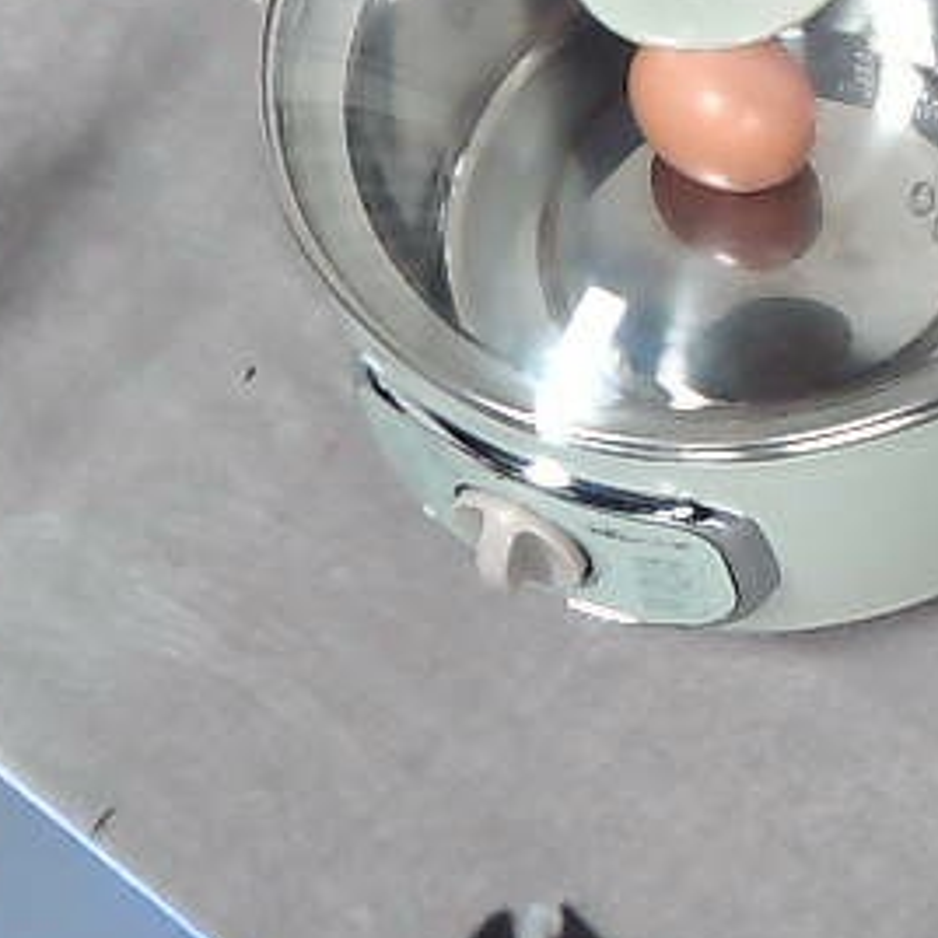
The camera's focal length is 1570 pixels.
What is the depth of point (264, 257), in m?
0.55
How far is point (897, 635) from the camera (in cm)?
46.7
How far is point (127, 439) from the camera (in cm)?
54.0
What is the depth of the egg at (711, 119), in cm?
43.1
